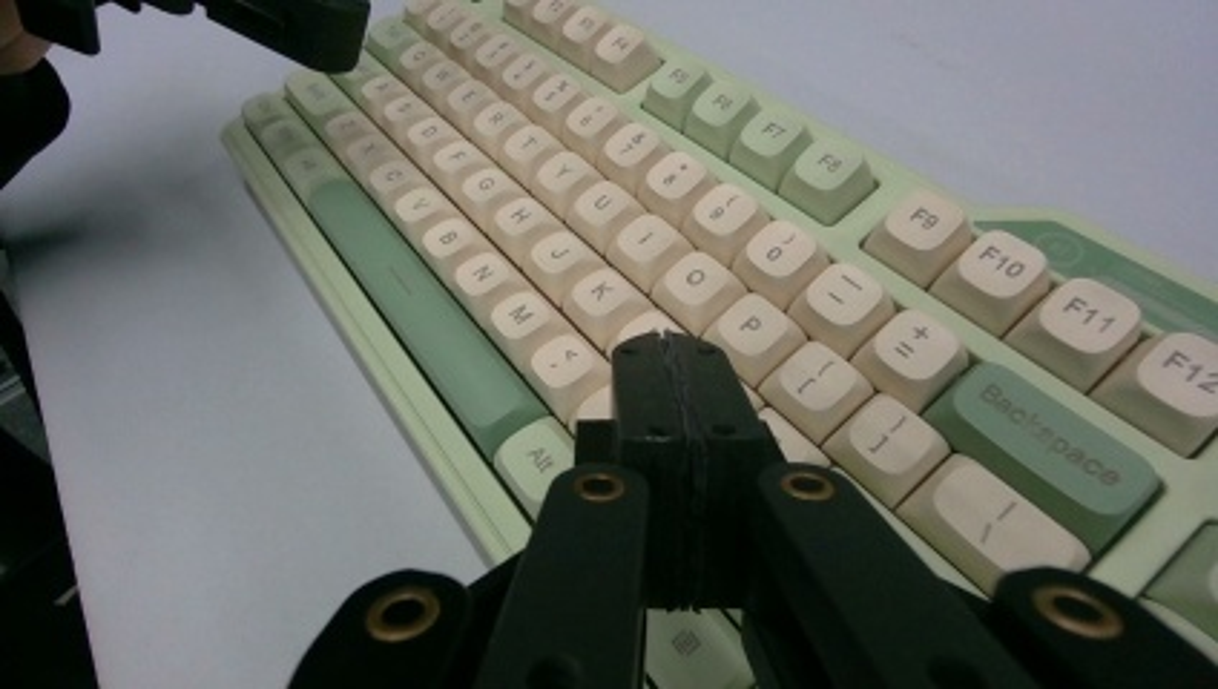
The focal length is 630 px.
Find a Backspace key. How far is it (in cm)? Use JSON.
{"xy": [1041, 432], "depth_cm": 11.6}
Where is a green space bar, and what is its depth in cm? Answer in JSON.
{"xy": [394, 282], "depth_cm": 17.3}
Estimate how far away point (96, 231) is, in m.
0.256
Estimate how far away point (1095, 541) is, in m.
0.110
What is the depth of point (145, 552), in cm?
17.0
